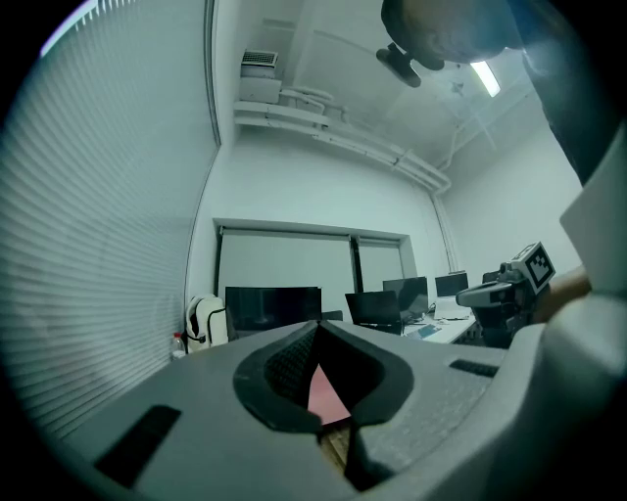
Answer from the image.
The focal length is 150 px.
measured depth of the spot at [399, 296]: 47.0 in
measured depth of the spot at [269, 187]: 53.0 in
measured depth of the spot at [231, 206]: 46.2 in
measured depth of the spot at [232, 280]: 45.6 in
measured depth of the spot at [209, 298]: 28.8 in
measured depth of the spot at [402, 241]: 73.1 in
